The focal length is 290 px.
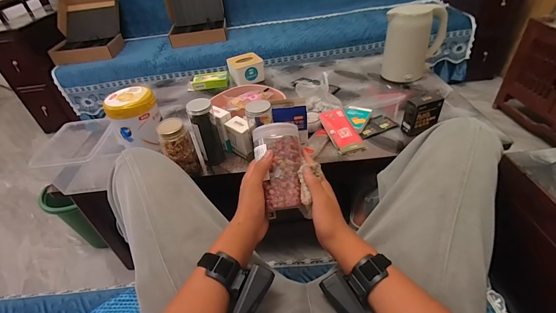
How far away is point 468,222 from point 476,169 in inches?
3.65

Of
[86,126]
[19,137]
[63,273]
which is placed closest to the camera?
[86,126]

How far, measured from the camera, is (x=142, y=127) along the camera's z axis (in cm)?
77.7

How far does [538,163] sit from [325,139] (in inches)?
18.98

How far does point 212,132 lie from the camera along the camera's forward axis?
2.513 ft

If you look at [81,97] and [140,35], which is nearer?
[81,97]

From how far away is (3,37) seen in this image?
161.0cm

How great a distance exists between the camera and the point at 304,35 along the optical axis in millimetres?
1747

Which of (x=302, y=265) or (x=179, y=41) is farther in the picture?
(x=179, y=41)

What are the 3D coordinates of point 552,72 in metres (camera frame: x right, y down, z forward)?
(1.246, -0.379, 1.309)

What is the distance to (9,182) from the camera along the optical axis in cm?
161.1

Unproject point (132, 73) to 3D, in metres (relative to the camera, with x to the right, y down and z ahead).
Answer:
(-0.883, -0.503, 1.754)

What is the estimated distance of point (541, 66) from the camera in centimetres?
134.5

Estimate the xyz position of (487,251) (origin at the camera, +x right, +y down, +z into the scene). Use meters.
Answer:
(0.318, 0.144, 0.438)

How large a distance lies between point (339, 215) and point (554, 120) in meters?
1.542

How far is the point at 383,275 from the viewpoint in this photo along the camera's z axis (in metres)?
0.393

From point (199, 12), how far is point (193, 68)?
464mm

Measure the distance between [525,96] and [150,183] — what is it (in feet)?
5.974

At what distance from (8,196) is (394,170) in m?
1.907

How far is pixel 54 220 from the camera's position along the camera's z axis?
1.321 metres

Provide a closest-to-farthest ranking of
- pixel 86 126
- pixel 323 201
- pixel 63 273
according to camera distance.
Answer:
1. pixel 323 201
2. pixel 86 126
3. pixel 63 273

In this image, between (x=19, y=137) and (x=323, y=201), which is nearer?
(x=323, y=201)

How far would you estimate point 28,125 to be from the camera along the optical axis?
6.778 feet
